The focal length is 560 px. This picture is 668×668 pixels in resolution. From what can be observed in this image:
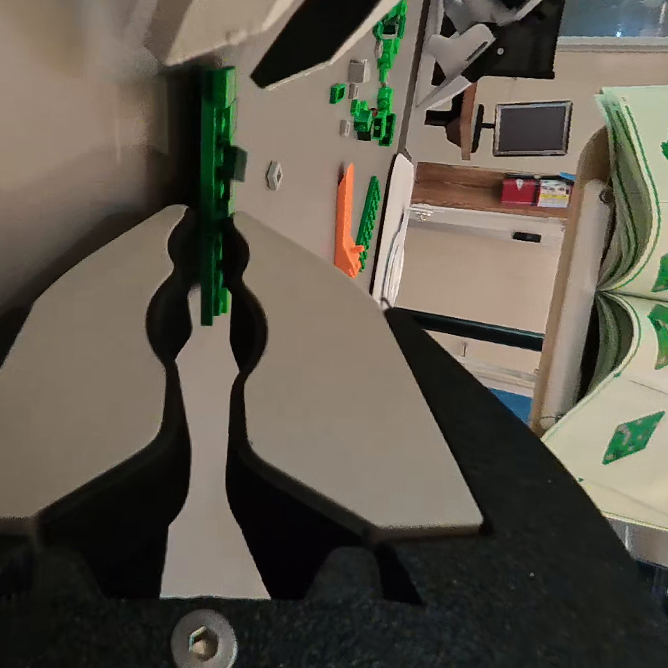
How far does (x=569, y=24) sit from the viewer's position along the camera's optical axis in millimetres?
3720

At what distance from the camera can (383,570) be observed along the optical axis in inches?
2.66

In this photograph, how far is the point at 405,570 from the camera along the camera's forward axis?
0.218 ft

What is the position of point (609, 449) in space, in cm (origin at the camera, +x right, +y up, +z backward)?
(20.9, -8.4, -53.8)

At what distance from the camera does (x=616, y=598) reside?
0.227 feet

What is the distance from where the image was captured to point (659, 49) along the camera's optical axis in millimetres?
3595

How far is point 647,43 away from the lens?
3.581m

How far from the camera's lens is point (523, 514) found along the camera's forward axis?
0.074 metres

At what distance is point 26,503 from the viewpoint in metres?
0.061

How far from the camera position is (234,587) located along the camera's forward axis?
0.272 meters
